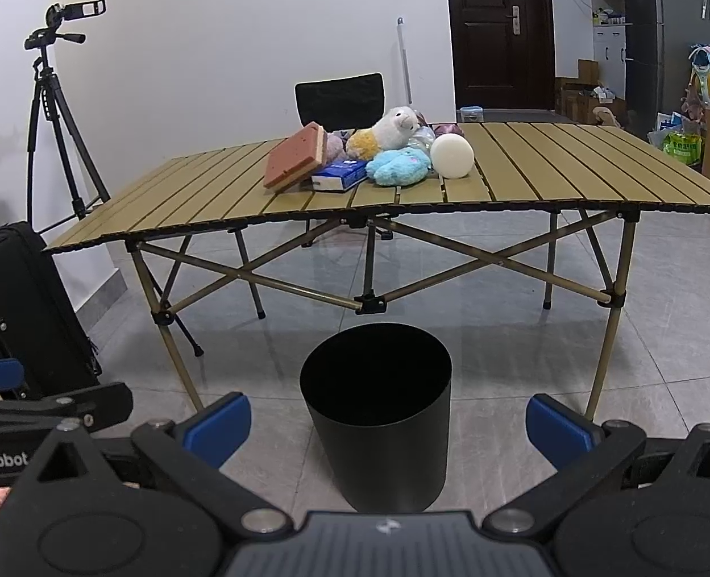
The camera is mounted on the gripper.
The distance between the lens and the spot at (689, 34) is 177.2 centimetres.
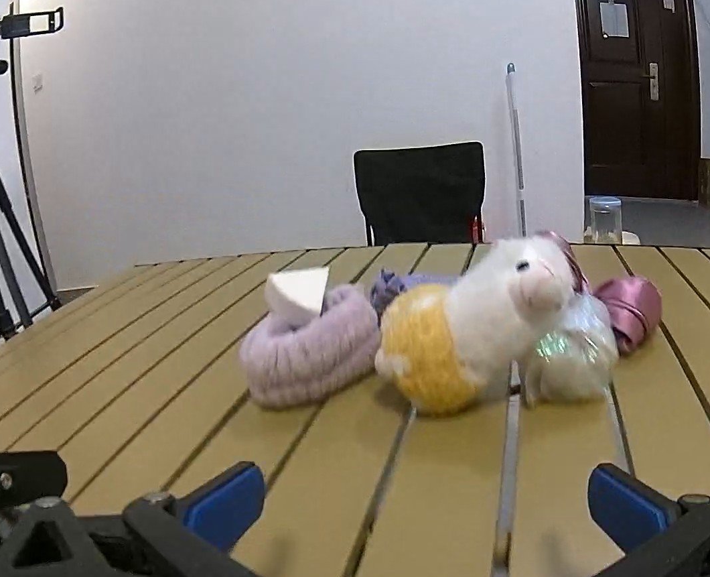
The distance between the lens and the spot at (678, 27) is 298.1 centimetres.
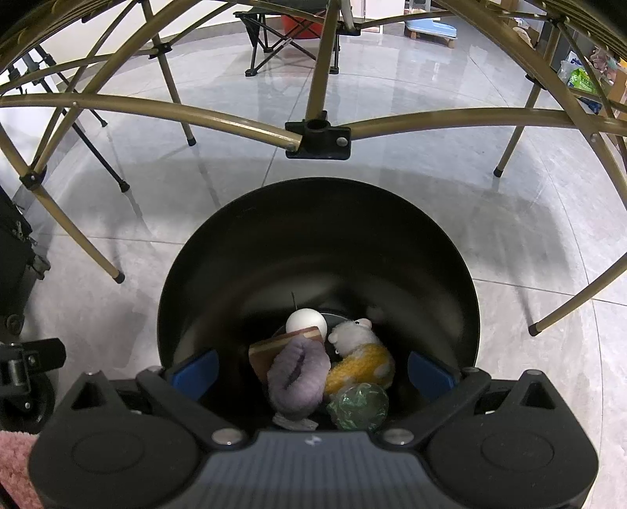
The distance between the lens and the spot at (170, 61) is 111.3 centimetres.
